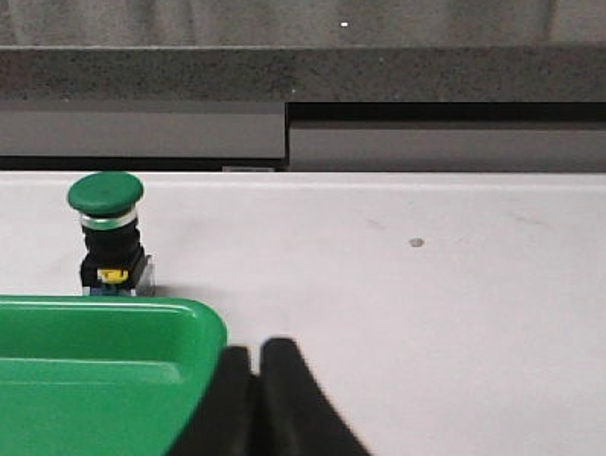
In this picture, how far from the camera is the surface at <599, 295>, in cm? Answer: 43 cm
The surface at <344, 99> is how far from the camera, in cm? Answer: 51 cm
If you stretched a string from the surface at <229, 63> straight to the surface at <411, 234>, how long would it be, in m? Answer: 0.17 m
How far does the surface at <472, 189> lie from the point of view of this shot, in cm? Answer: 53 cm
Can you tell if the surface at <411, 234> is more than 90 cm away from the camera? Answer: No
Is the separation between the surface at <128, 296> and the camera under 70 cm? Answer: Yes
